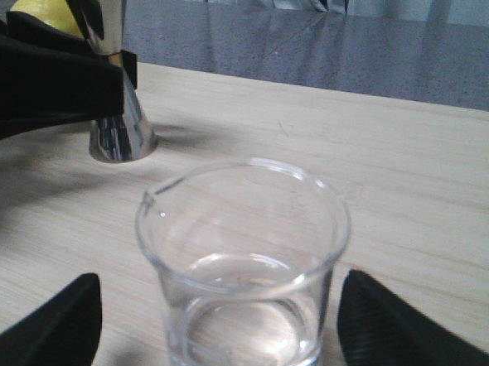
If y increases upward from the bottom of the image, is the y of the yellow lemon at (55, 12) minus the y of the jigger at (123, 137) positive or negative? positive
To separate the jigger at (123, 137) from the gripper, is it good advice to move the jigger at (123, 137) toward the camera image's right? no
If this photo were mirrored horizontally, on which side of the yellow lemon at (55, 12) would the gripper appear, left or right? left
